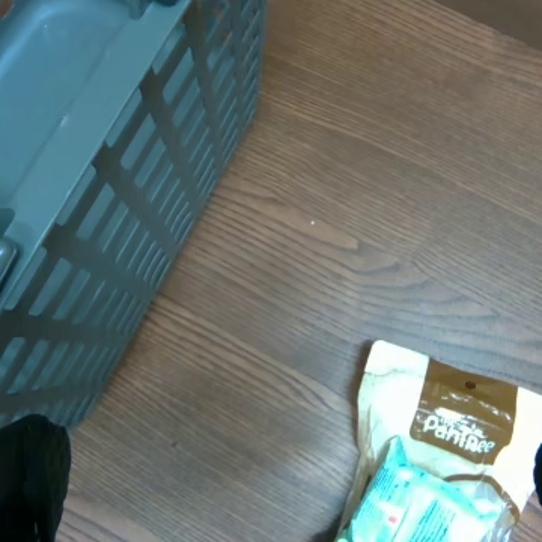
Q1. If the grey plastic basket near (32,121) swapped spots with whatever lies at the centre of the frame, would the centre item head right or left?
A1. left

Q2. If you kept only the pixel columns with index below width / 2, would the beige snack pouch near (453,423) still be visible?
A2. no

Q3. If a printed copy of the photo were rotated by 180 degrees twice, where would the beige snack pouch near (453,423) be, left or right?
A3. right

